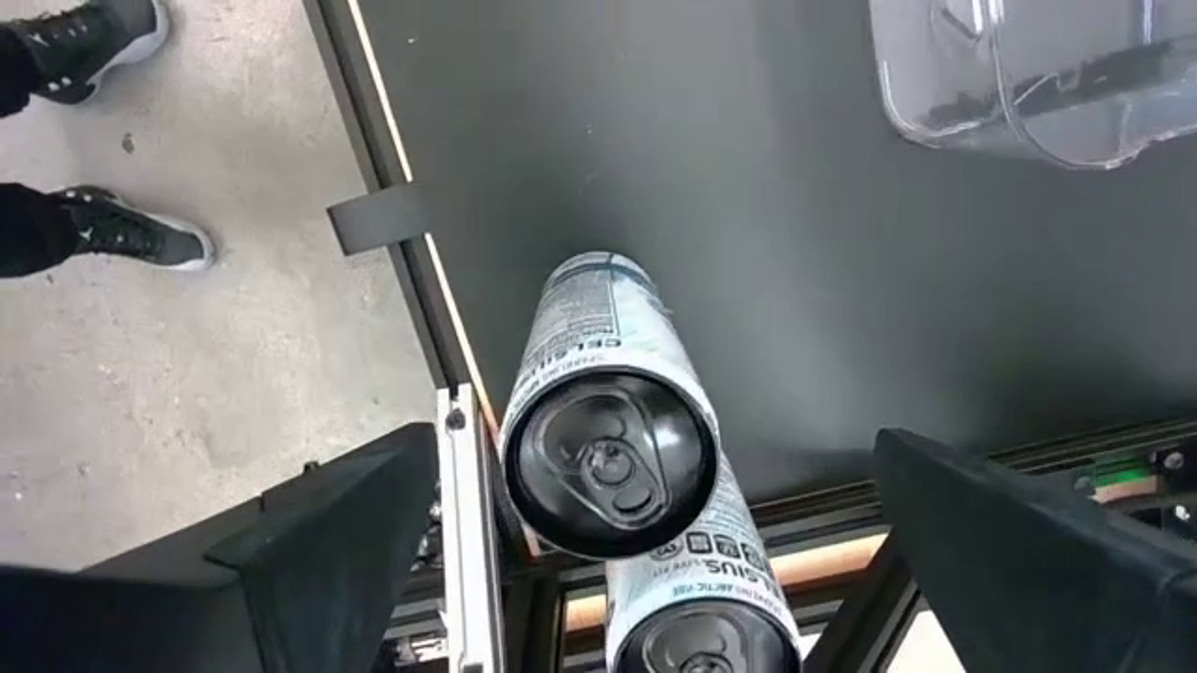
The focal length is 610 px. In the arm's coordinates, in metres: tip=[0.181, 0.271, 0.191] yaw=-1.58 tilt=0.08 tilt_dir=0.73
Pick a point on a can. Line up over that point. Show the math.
Can: pixel (608, 438)
Going straight down, the gripper lands at: (651, 349)
Error right in the image ~ -0.011 m
Error up in the image ~ -0.023 m
Image right, in the arm's axes = (cos(yaw), sin(yaw)) = (cos(-1.58), sin(-1.58)) = (-0.009, -1.000)
Image up, in the arm's axes = (-sin(yaw), cos(yaw)) = (1.000, -0.009)
Move = error right * image right + error up * image up = -0.011 * (-0.009, -1.000) + (-0.023) * (1.000, -0.009) = (-0.023, 0.011) m
Goal = tip + move = (0.181, 0.271) + (-0.023, 0.011) = (0.158, 0.282) m
Length of the move = sqrt((-0.023)**2 + 0.011**2) = 0.025 m
Already lined up (within 0.02 m)? 0.025 >= 0.02, so no
